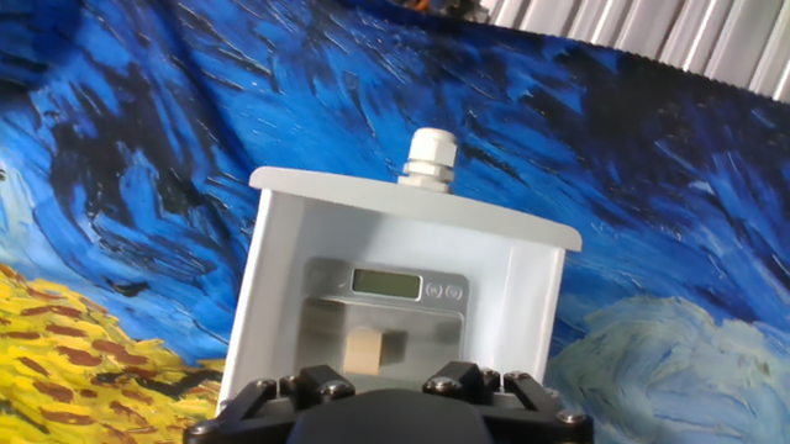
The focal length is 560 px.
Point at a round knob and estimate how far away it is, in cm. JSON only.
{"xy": [431, 157], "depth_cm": 29.6}
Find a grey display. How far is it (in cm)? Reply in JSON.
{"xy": [385, 283], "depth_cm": 34.6}
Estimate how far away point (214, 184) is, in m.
0.451
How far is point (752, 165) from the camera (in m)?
0.466
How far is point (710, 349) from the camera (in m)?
0.462
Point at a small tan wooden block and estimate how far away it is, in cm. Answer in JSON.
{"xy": [368, 352], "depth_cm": 33.2}
